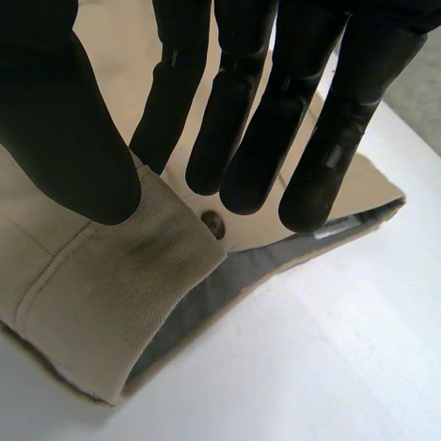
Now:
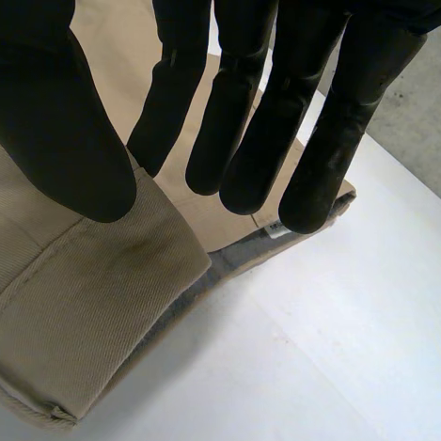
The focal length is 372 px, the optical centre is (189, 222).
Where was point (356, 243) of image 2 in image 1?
[401, 249]
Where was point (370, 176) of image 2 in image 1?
[421, 182]
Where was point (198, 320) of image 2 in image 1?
[242, 311]
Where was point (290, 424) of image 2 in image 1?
[324, 420]
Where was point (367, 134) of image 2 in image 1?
[418, 138]
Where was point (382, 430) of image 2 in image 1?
[415, 438]
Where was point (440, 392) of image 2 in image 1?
out of view
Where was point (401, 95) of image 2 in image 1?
out of view
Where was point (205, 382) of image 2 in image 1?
[246, 371]
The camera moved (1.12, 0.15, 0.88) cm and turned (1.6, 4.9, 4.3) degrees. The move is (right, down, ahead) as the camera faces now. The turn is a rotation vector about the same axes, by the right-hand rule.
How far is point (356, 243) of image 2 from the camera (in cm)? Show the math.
Match in image 1: (401, 249)
Lens distortion: small
Corrected for the turn = (401, 249) rotated by (-1.6, -4.9, -4.3) degrees = (363, 244)
Parallax in x = 363 − 356 = 7 px, too small to triangulate
Depth by eye ≈ 35.0 cm
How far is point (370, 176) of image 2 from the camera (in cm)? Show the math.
Match in image 1: (421, 182)
Lens distortion: small
Corrected for the turn = (421, 182) rotated by (-1.6, -4.9, -4.3) degrees = (375, 179)
Parallax in x = 375 − 370 = 5 px, too small to triangulate
Depth by eye ≈ 50.6 cm
